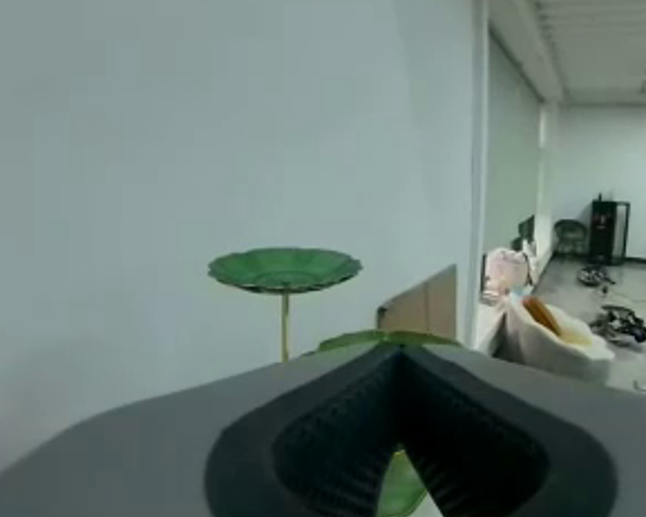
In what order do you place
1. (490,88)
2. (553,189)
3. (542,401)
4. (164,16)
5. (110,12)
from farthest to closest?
1. (553,189)
2. (490,88)
3. (164,16)
4. (110,12)
5. (542,401)

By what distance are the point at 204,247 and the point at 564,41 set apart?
3754 mm

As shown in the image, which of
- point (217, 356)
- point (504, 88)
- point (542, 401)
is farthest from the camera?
point (504, 88)

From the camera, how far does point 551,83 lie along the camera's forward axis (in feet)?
10.271

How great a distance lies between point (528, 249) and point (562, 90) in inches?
97.76

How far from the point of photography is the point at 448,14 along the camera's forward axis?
42.86 inches

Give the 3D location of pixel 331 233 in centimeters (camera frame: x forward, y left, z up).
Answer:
(82.6, -2.1, 5.9)

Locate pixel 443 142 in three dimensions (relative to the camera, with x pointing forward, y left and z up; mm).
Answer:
(1206, -468, 450)

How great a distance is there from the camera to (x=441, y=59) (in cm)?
109.9

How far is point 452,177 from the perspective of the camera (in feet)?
4.371

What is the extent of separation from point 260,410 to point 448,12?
1.537 m

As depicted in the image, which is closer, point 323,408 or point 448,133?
point 323,408

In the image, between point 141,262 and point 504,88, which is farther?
point 504,88

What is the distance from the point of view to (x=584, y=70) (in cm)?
284.8

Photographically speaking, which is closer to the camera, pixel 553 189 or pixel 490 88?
pixel 490 88

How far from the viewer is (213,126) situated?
1.804ft

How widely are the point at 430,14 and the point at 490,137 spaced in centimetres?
149.3

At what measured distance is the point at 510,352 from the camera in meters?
2.111

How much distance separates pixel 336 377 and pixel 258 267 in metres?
0.355

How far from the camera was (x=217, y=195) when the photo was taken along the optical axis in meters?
0.591

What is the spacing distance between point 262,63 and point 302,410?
2.134 ft

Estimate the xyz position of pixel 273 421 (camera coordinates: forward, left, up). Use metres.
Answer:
(0.075, 0.011, -0.036)

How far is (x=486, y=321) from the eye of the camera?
7.026 feet
